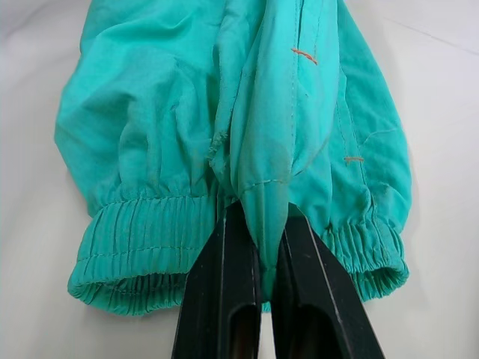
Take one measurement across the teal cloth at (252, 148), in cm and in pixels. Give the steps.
Physical size ≈ 17.1 cm
Edge pixels: (64, 160), (404, 139)
Apparent size = sqrt((404 - 64)^2 + (160 - 139)^2) = 341 px
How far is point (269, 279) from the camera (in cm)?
6.6
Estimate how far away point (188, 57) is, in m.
0.14
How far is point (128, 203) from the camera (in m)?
0.11
